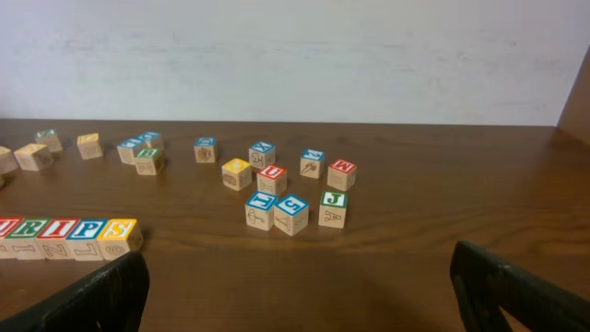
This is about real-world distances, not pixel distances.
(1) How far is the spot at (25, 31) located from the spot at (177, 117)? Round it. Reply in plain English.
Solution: Measured point to point, the spot at (25, 31) and the spot at (177, 117) are 30 centimeters apart.
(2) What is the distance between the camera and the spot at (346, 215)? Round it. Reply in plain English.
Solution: The spot at (346, 215) has a depth from the camera of 38 centimeters.
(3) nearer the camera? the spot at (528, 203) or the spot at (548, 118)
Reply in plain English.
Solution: Between the spot at (528, 203) and the spot at (548, 118), the lens is nearest to the spot at (528, 203).
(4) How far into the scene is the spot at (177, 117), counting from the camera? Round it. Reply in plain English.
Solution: Relative to the camera, the spot at (177, 117) sits at a depth of 62 centimeters.
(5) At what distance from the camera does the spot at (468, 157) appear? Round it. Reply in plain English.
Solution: The spot at (468, 157) sits 51 centimeters from the camera.
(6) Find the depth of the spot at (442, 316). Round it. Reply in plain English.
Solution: By my estimate, the spot at (442, 316) is 26 centimeters from the camera.
